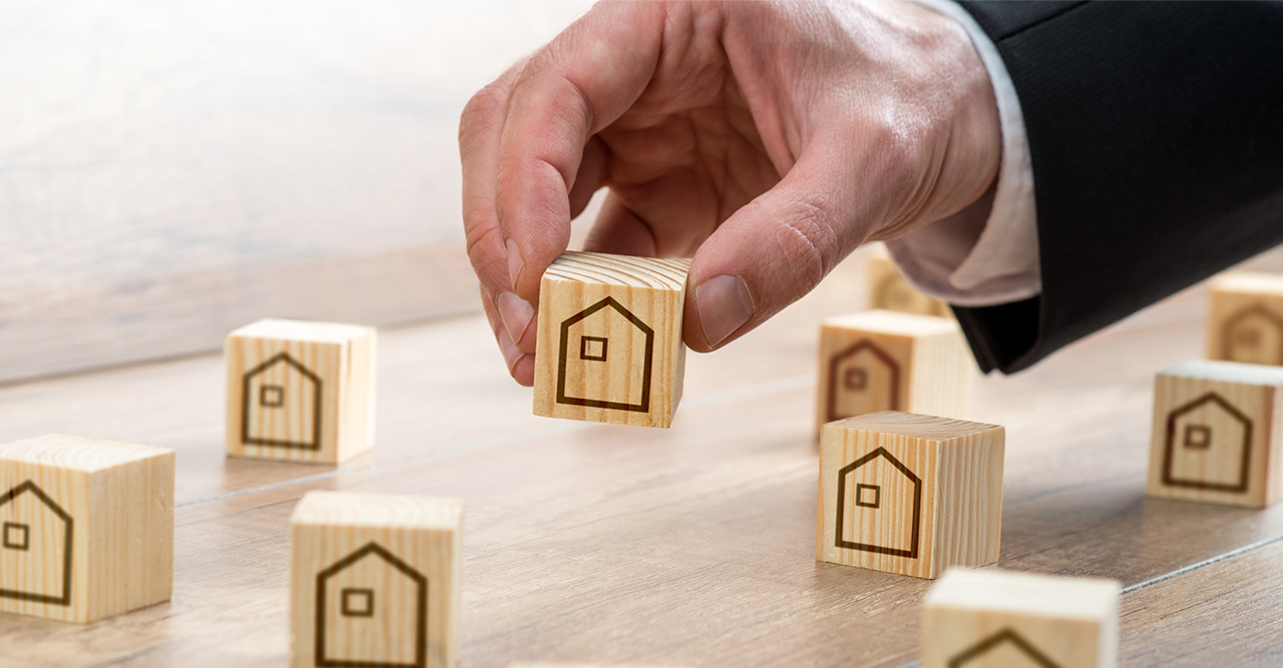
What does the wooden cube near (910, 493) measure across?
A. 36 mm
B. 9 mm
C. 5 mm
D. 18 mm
A
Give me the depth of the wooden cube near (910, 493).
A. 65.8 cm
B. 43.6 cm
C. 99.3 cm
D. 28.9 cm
B
